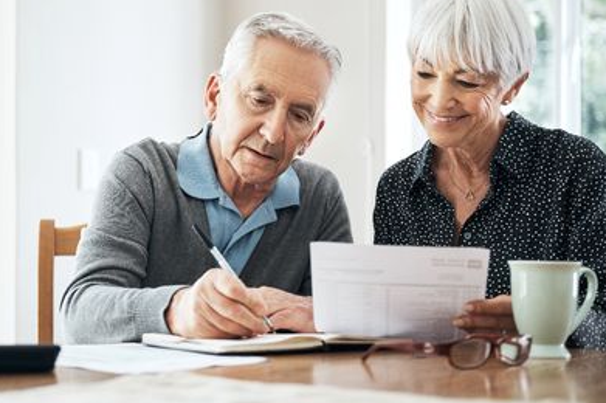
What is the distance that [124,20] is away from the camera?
3.68m

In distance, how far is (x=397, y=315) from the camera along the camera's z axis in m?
1.45

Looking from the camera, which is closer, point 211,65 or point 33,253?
point 33,253

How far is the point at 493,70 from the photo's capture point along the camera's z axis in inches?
73.4

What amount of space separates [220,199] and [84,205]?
5.55 feet

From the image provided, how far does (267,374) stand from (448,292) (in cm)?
38

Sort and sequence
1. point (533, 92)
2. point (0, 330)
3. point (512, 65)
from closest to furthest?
point (512, 65)
point (0, 330)
point (533, 92)

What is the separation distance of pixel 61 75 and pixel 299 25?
172 centimetres

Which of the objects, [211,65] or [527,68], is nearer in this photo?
[527,68]

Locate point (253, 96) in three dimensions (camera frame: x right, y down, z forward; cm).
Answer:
(-7, -16, 183)

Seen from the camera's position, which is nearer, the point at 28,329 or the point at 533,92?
the point at 28,329

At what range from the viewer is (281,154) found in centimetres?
186

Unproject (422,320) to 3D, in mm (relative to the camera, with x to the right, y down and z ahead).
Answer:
(142, 141, 1457)

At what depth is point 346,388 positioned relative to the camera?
1.01m

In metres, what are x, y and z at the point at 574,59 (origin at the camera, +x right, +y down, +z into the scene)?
(0.83, -0.43, 3.81)

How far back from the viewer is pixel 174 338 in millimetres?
1427

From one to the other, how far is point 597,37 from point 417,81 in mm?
2014

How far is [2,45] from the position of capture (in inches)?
130

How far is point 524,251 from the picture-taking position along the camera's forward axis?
72.8 inches

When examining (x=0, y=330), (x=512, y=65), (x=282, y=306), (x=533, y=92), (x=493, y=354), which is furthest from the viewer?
(x=533, y=92)

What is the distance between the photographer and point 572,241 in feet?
5.99

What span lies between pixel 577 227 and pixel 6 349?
3.32ft

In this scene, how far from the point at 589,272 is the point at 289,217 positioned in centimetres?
60
